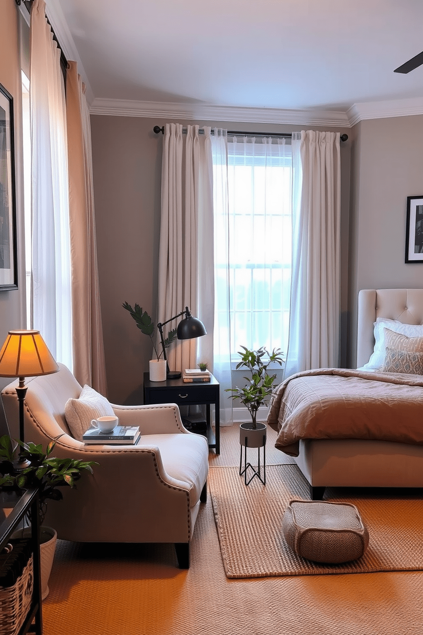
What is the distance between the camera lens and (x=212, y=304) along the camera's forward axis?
4.45 m

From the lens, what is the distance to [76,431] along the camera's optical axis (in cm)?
240

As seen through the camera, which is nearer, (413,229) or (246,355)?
(246,355)

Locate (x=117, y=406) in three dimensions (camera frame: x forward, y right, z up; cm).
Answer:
(295, -54, -51)

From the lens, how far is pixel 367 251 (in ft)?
15.0

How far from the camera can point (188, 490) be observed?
7.39ft

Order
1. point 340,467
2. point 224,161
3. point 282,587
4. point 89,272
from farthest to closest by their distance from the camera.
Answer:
point 224,161, point 89,272, point 340,467, point 282,587

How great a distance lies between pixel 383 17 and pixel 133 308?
2.77 metres

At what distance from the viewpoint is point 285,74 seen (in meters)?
3.76

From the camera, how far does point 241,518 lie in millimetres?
2754

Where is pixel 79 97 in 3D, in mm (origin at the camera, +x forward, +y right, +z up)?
(3271, -845, 1400)

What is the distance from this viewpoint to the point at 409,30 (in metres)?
3.12

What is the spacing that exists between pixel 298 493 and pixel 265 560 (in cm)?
78

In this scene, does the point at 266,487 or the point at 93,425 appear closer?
the point at 93,425

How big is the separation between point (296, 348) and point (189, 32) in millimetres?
2693

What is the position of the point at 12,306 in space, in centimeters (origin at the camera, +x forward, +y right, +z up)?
(238, -92, 5)

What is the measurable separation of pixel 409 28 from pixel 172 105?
1.98 metres

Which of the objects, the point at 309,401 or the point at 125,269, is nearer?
the point at 309,401

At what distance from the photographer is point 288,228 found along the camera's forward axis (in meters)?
4.62

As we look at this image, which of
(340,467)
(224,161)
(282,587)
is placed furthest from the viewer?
(224,161)

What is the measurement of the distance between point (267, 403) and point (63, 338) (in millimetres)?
1952

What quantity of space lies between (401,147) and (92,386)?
10.8 ft

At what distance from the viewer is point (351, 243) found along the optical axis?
474cm
